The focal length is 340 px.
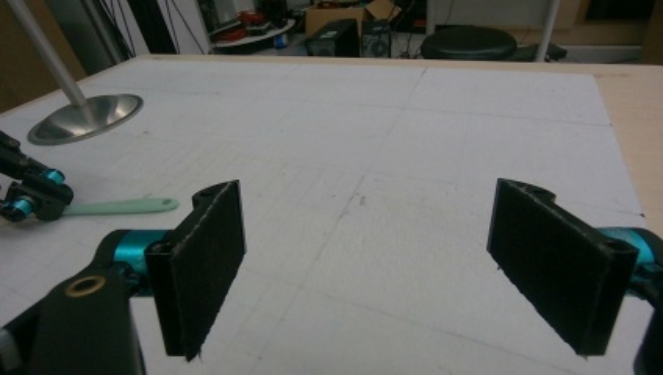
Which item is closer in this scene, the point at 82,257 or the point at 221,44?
the point at 82,257

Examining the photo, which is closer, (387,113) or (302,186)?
(302,186)

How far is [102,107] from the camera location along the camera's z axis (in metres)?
0.48

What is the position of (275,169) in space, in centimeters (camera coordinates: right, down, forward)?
(-5.2, -1.6, 32.1)

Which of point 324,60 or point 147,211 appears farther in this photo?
point 324,60

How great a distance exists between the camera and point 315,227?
0.25 meters

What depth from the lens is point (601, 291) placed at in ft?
0.21

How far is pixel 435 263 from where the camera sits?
217 millimetres

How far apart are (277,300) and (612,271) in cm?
17.9

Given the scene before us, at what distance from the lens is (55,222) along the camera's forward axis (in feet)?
0.97

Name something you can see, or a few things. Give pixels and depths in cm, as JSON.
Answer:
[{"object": "handle", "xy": [118, 208], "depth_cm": 29.6}]

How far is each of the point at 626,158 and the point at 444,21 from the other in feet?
6.32

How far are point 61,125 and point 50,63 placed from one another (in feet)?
0.26

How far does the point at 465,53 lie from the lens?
1.10 meters

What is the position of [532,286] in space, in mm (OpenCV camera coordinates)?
(49, 25, 83)

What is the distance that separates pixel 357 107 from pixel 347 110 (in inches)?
0.52

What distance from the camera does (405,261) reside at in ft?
0.72

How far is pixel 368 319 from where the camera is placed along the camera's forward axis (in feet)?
0.63
